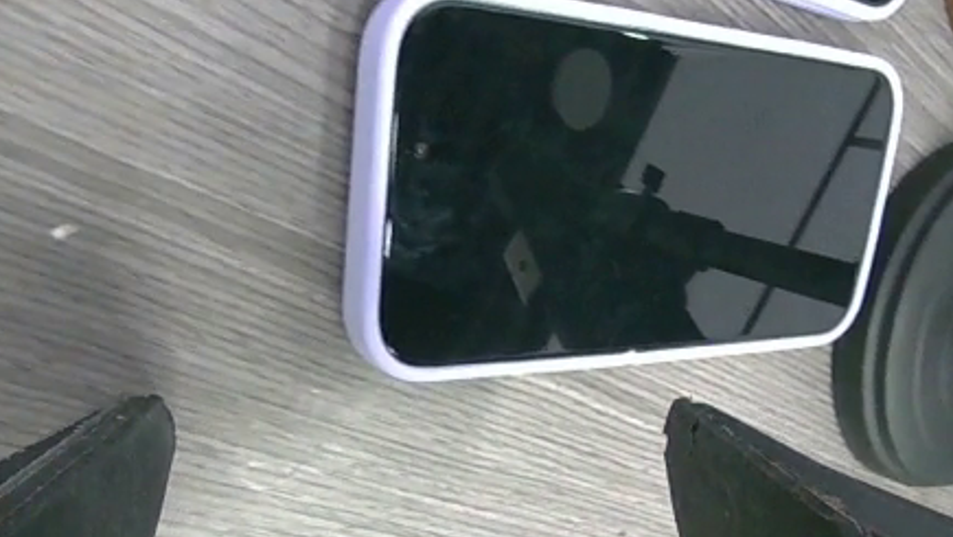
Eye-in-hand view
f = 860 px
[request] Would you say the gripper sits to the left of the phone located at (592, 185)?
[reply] Yes.
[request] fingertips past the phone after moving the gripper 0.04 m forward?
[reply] No.
